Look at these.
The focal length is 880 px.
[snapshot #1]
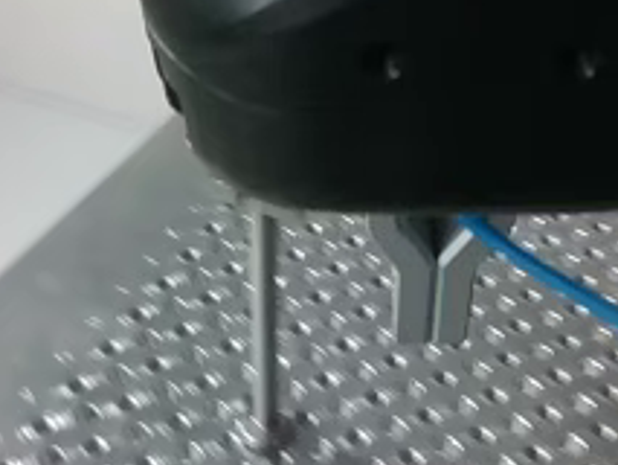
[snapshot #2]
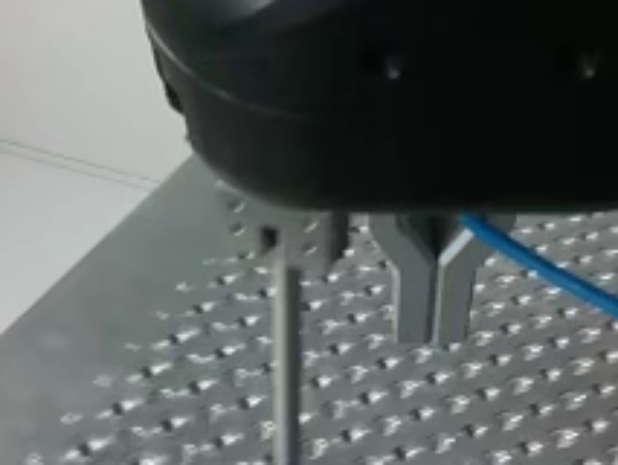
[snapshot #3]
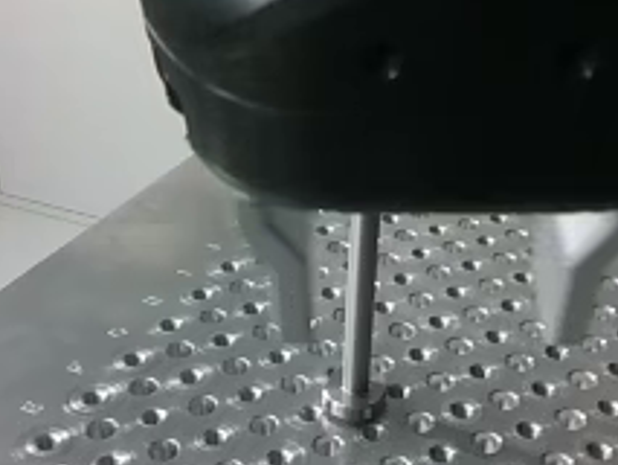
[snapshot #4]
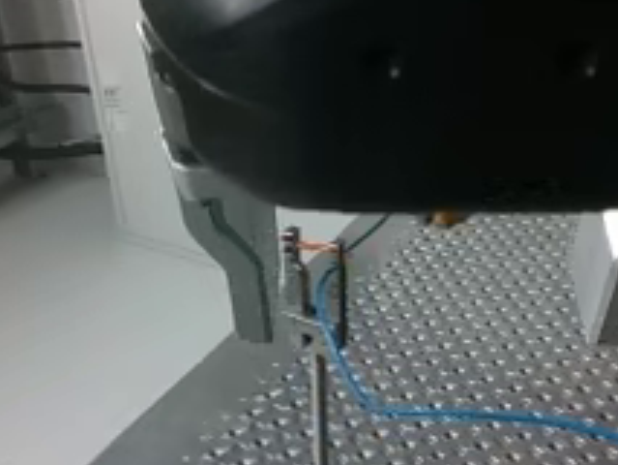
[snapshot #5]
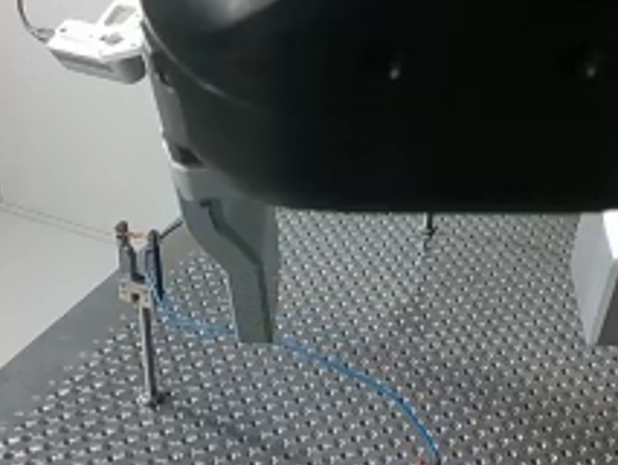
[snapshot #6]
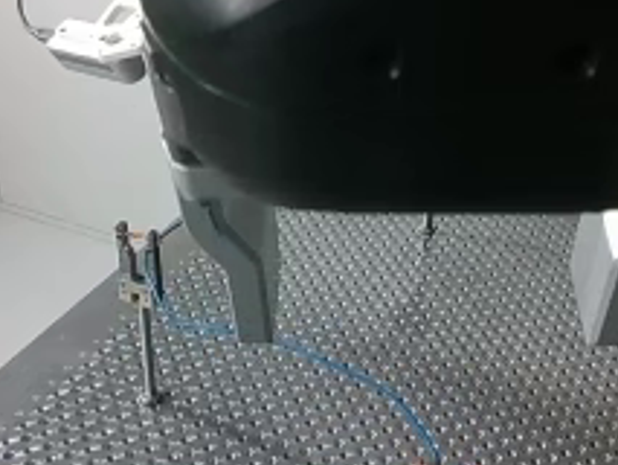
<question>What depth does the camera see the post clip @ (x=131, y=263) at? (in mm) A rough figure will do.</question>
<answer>660 mm from the camera.</answer>
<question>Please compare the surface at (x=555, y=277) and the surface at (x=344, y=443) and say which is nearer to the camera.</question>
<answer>I'd say the surface at (x=344, y=443).</answer>
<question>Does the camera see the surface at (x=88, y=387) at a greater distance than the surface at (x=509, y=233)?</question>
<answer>Nope</answer>
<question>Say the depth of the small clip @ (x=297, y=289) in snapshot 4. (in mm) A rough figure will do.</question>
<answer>About 436 mm.</answer>
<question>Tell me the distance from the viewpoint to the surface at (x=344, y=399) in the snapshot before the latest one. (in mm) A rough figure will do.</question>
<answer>I'd say 741 mm.</answer>
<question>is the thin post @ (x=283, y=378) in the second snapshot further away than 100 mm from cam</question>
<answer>Yep</answer>
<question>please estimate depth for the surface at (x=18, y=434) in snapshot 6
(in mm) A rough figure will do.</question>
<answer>Estimated at 699 mm.</answer>
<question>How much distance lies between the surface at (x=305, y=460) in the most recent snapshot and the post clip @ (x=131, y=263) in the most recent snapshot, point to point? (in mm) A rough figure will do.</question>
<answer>Straight line: 203 mm.</answer>
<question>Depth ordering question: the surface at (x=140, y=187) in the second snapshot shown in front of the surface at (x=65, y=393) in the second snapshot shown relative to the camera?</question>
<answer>Nope</answer>
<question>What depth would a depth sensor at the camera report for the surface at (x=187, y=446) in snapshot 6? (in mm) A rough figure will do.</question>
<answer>693 mm or so.</answer>
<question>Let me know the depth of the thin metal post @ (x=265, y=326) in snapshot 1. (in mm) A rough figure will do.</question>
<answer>The camera is 273 mm from the thin metal post @ (x=265, y=326) in snapshot 1.</answer>
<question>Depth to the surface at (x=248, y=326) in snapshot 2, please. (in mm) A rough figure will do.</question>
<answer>Estimated at 355 mm.</answer>
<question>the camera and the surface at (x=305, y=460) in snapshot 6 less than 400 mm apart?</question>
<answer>Nope</answer>
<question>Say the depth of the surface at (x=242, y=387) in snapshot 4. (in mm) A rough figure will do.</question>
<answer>581 mm, roughly.</answer>
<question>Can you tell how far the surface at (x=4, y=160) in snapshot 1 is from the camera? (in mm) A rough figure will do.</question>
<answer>About 1606 mm from the camera.</answer>
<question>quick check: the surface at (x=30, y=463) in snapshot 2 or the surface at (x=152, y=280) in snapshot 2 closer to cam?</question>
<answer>Closer: the surface at (x=30, y=463) in snapshot 2</answer>
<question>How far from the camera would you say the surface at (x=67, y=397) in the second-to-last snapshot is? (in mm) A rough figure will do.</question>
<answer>It's roughly 736 mm from the lens.</answer>
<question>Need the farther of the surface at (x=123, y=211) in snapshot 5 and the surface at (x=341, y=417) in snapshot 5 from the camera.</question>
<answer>The farther one is the surface at (x=123, y=211) in snapshot 5.</answer>
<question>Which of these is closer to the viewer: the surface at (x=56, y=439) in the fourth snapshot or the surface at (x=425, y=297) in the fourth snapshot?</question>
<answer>The surface at (x=425, y=297) in the fourth snapshot is in front.</answer>
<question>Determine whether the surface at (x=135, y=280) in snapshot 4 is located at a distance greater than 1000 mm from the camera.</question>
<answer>Yep</answer>
